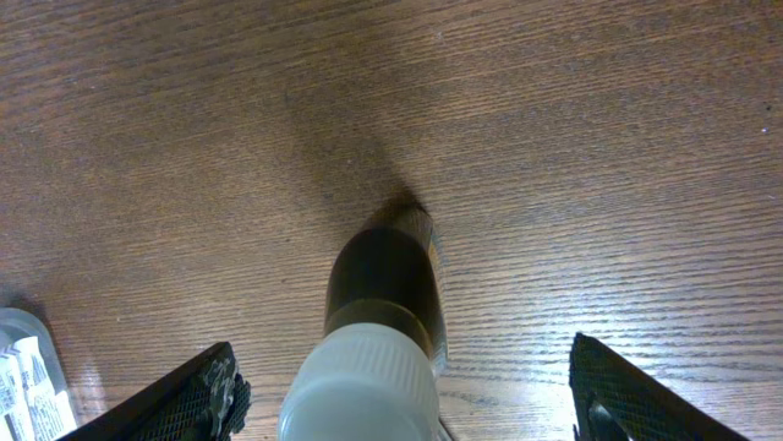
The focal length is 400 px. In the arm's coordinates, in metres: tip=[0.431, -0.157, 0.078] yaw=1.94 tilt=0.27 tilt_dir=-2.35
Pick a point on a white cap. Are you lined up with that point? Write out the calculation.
White cap: pixel (362, 393)
Going straight down, the gripper lands at: (387, 365)
Gap right in the image ≈ 0.000 m
Gap up in the image ≈ 0.010 m, ignoring height (the point only appears below the landing spot because of the viewpoint)
Image right, in the arm's axes = (cos(yaw), sin(yaw)) = (cos(1.94), sin(1.94)) = (-0.361, 0.933)
Image up, in the arm's axes = (-sin(yaw), cos(yaw)) = (-0.933, -0.361)
Move = gap right × image right + gap up × image up = 0.000 × (-0.361, 0.933) + 0.010 × (-0.933, -0.361) = (-0.009, -0.004) m
New position = tip + move = (0.431, -0.157) + (-0.009, -0.004) = (0.422, -0.161) m
Length of the move = √((-0.009)² + (-0.004)²) = 0.010 m
Lined up (within 0.02 m)? 0.010 < 0.02, so yes
